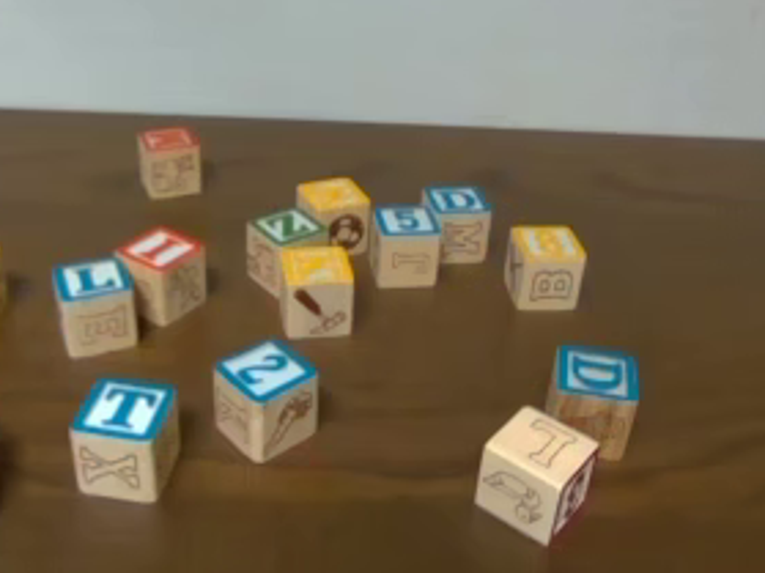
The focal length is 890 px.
[request] Am I right that the yellow-faced cube seen at (547, 253) is wider than 6.2 centimetres? Answer in JSON.
[reply] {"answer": false}
[request] So how far away from us is the yellow-faced cube seen at (547, 253) in this picture? I need it in cm. Answer in JSON.
[reply] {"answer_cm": 42.4}
